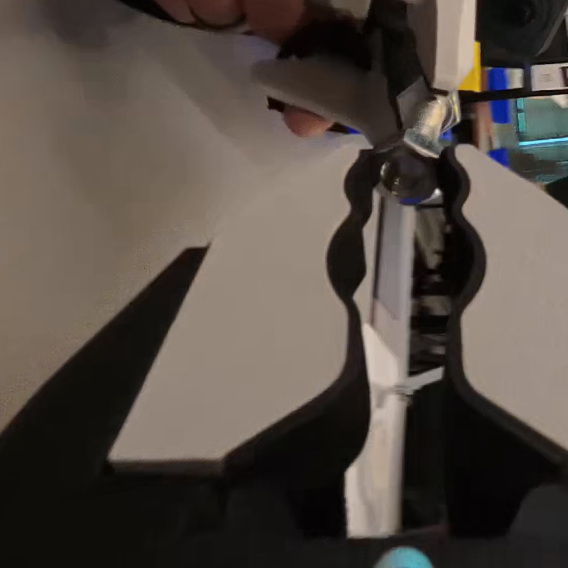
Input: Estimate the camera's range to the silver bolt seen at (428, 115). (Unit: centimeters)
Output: 13.6 cm.
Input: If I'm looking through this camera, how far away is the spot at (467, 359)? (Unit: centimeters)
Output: 7.4 cm.
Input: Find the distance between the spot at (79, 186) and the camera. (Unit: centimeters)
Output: 24.1 cm.
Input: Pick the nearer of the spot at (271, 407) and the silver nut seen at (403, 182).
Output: The spot at (271, 407).
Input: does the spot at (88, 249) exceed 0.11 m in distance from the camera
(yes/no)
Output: Yes.
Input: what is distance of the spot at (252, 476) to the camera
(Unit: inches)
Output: 2.7 in.
